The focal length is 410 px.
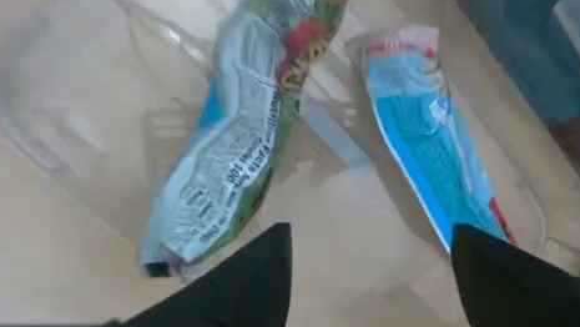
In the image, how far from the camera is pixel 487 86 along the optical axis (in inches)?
6.77

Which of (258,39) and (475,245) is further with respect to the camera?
(258,39)

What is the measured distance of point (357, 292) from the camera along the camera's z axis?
7.56 inches

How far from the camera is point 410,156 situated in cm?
15.6

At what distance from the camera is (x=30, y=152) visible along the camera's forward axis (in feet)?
0.548

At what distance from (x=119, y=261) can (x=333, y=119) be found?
11.1cm

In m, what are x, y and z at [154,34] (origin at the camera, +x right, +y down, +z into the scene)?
(-0.051, -0.049, 0.161)

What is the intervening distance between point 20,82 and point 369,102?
13.5 cm

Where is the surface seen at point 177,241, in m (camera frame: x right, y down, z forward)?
(-0.036, 0.025, 0.134)

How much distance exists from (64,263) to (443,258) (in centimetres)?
17.2

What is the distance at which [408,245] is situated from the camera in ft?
0.620

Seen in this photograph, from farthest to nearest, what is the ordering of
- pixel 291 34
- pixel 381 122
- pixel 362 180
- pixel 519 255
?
pixel 362 180, pixel 381 122, pixel 291 34, pixel 519 255

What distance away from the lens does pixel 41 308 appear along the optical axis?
181 millimetres

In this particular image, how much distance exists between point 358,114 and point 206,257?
86mm

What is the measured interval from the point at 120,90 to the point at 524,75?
0.167 m

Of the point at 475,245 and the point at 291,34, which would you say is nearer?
the point at 475,245

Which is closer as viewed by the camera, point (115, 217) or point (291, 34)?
point (291, 34)

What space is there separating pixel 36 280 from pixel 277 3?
0.495 ft

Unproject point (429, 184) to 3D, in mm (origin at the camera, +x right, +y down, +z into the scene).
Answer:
(56, 8, 157)

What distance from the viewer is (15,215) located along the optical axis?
172mm

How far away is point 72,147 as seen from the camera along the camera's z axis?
16.7 cm

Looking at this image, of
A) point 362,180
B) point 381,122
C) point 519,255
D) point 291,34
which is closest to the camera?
point 519,255

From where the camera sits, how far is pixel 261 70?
140 mm
